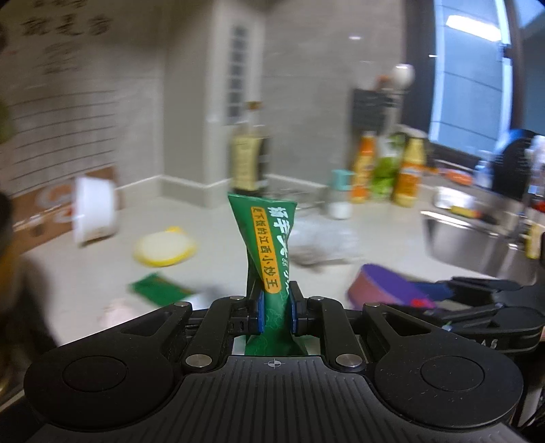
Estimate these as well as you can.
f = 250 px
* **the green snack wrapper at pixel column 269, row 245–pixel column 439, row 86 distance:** 1169 millimeters
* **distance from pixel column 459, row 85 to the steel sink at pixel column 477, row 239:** 714 millimeters
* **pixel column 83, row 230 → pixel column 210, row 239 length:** 256 millimeters
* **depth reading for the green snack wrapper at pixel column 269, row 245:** 118 millimeters
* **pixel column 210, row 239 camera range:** 489 millimeters
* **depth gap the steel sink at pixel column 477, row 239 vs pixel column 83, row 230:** 214 millimeters
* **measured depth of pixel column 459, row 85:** 773 millimeters
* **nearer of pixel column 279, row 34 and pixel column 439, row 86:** Pixel column 279, row 34
